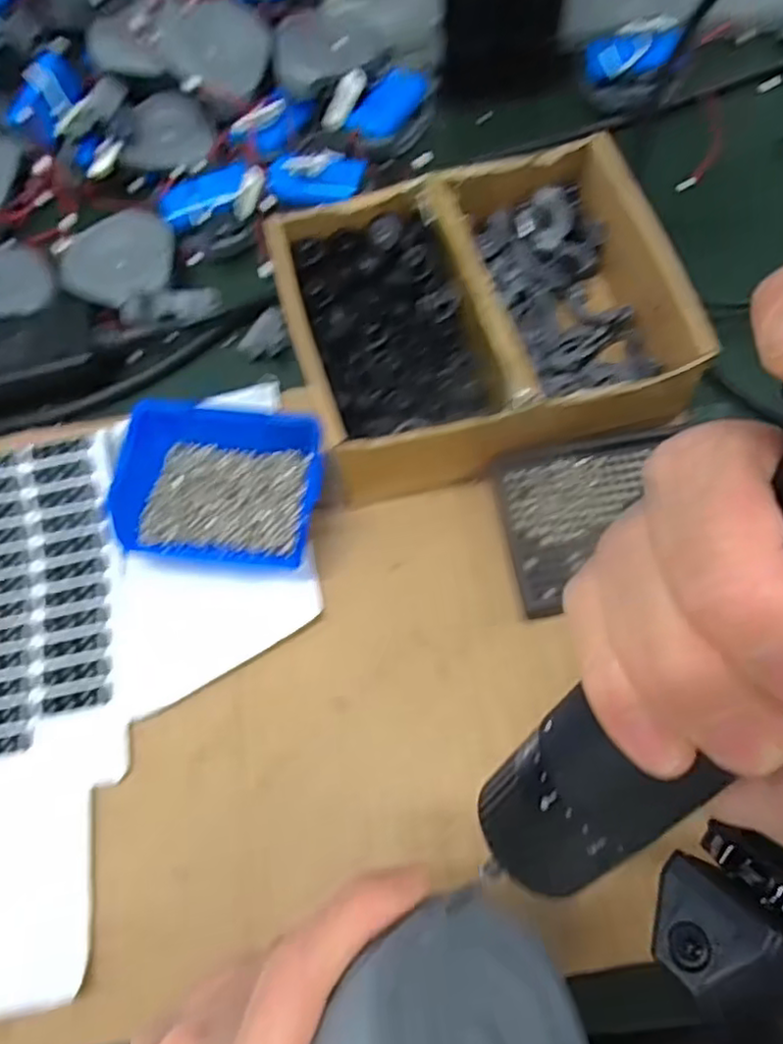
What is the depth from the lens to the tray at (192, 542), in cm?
37.2
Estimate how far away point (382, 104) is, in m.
0.495
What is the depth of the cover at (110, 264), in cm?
46.2
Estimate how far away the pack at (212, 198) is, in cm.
46.0
